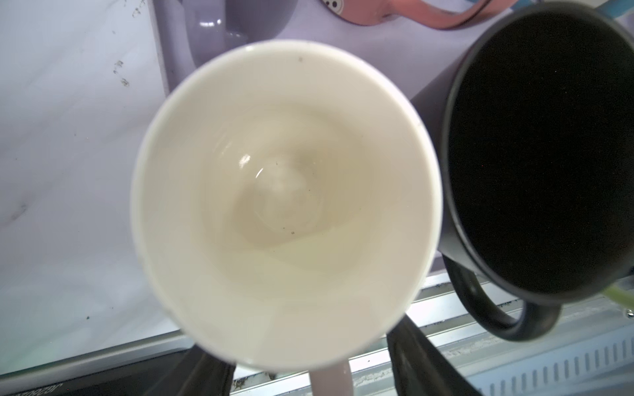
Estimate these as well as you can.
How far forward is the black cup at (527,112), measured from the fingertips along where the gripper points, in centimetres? Around 4.9 centimetres
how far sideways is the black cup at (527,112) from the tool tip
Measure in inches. Right 4.1 inches
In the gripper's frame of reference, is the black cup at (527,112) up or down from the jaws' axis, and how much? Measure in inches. Up 2.8 inches
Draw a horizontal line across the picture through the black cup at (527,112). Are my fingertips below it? Yes
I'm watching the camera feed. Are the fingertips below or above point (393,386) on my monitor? Above
